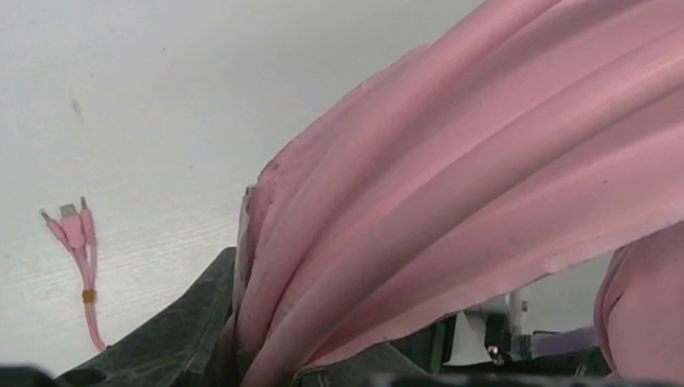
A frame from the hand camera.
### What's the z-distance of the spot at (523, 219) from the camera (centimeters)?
About 7.9 cm

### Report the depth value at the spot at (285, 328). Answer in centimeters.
About 8.8 cm

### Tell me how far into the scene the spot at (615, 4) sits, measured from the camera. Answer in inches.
About 3.4 in

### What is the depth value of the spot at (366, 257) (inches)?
About 3.3 in

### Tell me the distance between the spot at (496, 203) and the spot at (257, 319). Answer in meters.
About 0.040 m

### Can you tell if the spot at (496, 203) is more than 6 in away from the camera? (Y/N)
N

